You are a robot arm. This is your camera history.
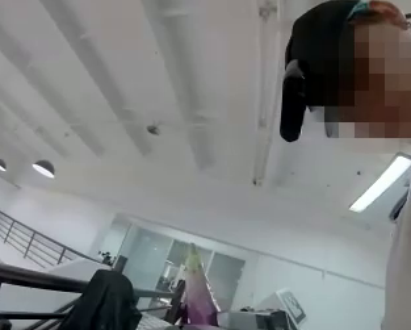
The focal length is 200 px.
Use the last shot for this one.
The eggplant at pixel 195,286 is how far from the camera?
That's 0.22 m.
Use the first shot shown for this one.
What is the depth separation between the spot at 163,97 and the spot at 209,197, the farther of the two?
The spot at 209,197 is farther by 0.72 m.
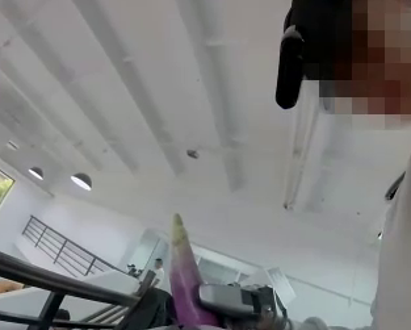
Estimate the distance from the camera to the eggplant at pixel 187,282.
The eggplant at pixel 187,282 sits about 0.19 m away.
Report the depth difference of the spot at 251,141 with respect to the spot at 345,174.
The spot at 251,141 sits 0.62 m further back.
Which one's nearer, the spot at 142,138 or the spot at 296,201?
The spot at 296,201 is closer to the camera.
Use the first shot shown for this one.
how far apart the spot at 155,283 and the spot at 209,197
2.71 m or so.
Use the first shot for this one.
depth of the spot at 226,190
It's about 3.92 m away.
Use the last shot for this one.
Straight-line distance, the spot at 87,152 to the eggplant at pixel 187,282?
Around 5.73 m, point to point.
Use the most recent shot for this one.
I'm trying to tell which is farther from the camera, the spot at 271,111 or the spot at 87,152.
The spot at 87,152 is the farther one.
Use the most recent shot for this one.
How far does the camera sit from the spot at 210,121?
The depth is 3.03 m.
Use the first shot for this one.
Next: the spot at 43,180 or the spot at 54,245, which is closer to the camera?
The spot at 54,245, by the look of it.
